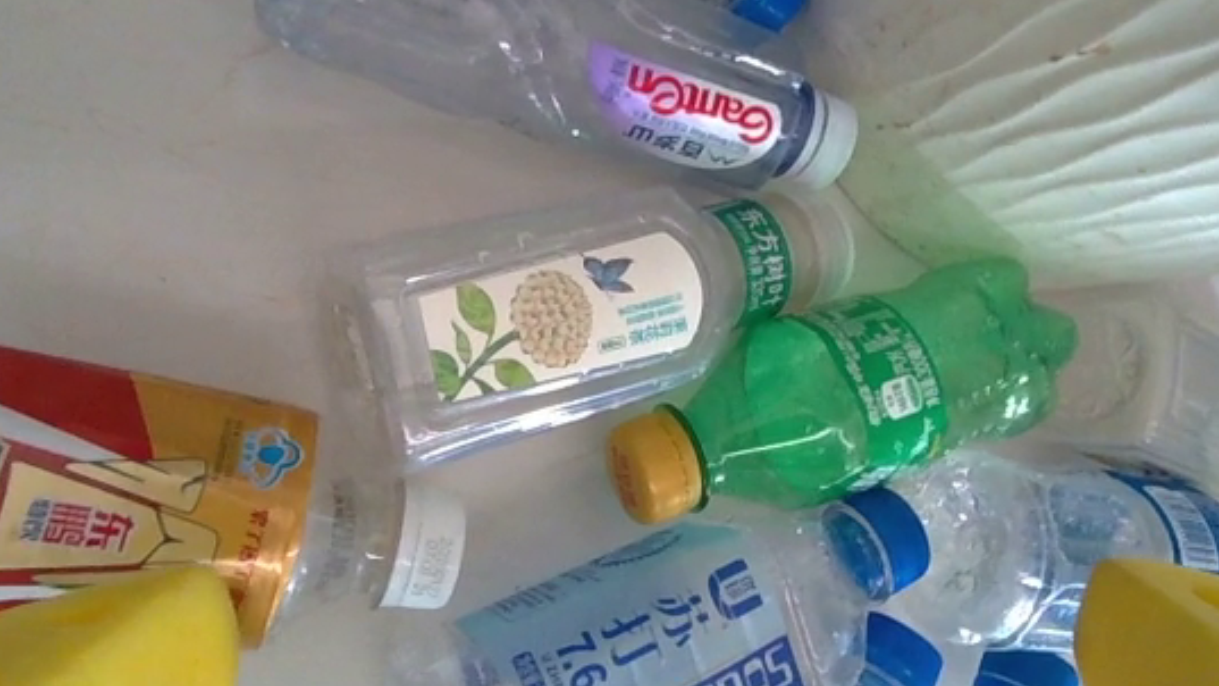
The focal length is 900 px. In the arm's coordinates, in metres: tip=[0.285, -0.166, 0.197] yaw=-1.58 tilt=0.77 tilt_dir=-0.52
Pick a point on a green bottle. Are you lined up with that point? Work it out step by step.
Green bottle: pixel (843, 396)
Where the gripper would land if it went straight down: (411, 527)
Gap right in the image ≈ 0.116 m
Gap up in the image ≈ 0.033 m
Image right, in the arm's axes = (cos(yaw), sin(yaw)) = (cos(-1.58), sin(-1.58)) = (-0.009, -1.000)
Image up, in the arm's axes = (-sin(yaw), cos(yaw)) = (1.000, -0.009)
Move = gap right × image right + gap up × image up = 0.116 × (-0.009, -1.000) + 0.033 × (1.000, -0.009) = (0.032, -0.116) m
New position = tip + move = (0.285, -0.166) + (0.032, -0.116) = (0.317, -0.282) m
Distance to move = √(0.032² + (-0.116)²) = 0.120 m
Lined up (within 0.02 m)? 0.120 ≥ 0.02, so no
